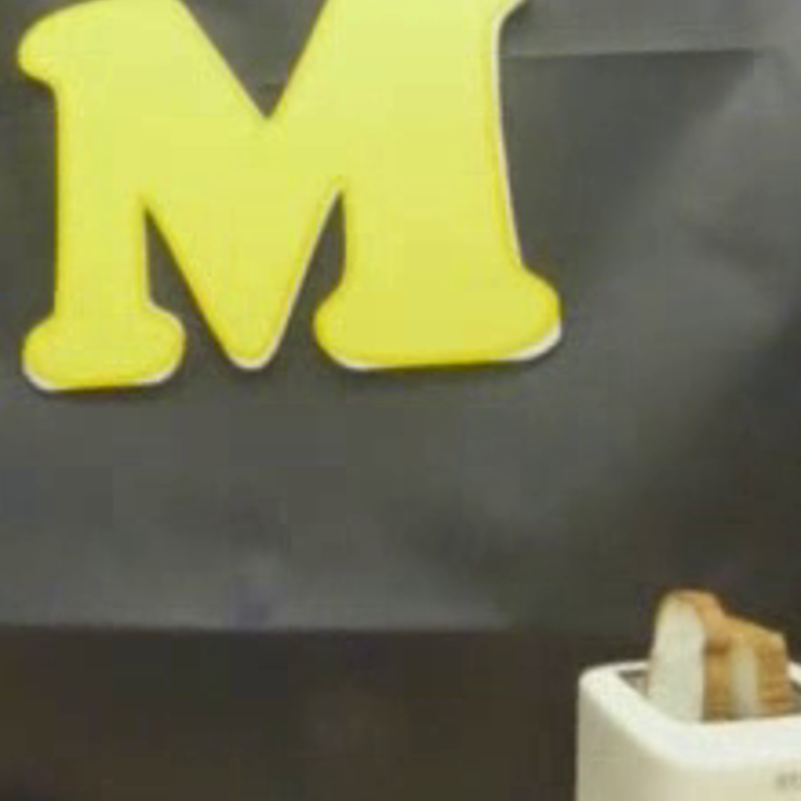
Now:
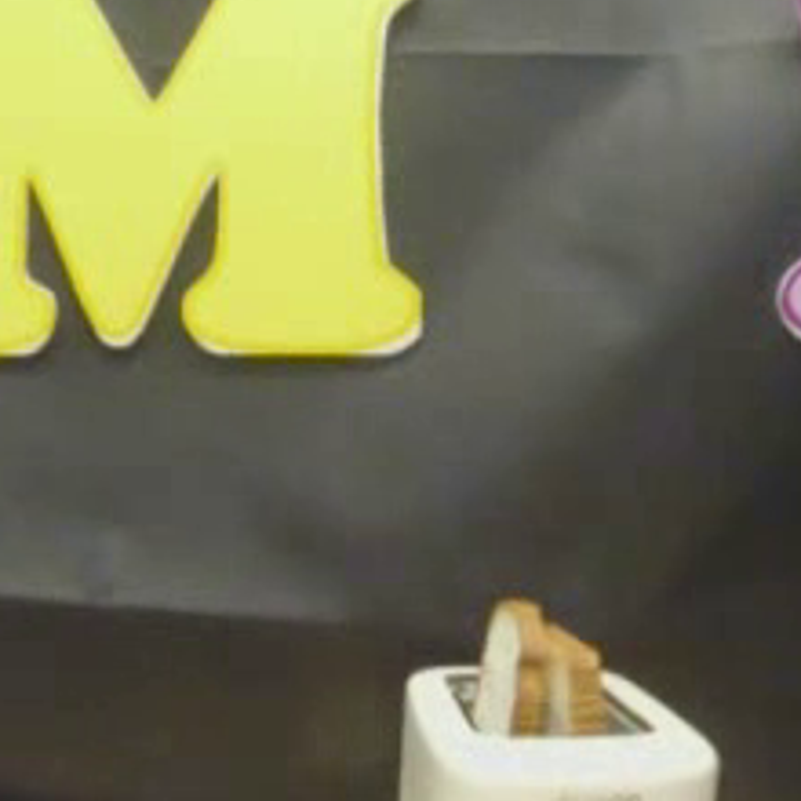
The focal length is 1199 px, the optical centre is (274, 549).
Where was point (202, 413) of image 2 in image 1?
[342, 428]
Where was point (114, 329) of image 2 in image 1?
[247, 351]
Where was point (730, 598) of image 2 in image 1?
out of view
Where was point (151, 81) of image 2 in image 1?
[262, 100]
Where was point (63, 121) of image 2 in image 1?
[175, 145]
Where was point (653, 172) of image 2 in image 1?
[772, 163]
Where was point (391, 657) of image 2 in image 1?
[556, 658]
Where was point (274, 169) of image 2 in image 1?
[398, 180]
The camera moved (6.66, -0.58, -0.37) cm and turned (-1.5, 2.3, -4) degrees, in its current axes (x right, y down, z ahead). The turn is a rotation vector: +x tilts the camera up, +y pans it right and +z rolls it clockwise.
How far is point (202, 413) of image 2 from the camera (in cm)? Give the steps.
Same point in image 1: (342, 428)
Lens distortion: too large to triangulate
Depth by eye: about 72.7 cm
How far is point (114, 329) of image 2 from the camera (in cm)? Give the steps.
Same point in image 1: (247, 351)
Lens distortion: too large to triangulate
Depth by eye: about 73.9 cm
